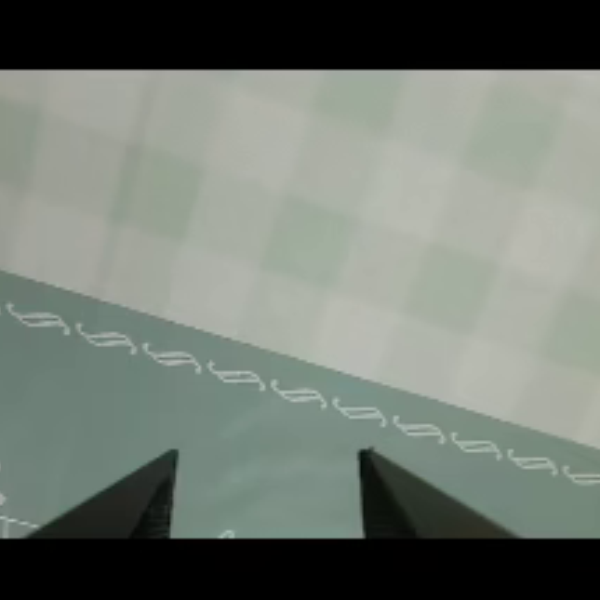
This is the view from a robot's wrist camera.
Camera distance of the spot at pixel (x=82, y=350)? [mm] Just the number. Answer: 329
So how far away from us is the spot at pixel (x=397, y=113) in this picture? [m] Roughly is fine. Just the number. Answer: 0.33
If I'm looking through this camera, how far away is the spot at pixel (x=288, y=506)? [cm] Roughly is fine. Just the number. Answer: 37
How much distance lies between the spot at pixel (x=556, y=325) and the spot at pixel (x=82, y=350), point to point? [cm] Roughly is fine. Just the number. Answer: 26
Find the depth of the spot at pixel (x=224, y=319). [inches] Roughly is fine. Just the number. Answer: 13
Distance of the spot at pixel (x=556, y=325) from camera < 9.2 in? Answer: no
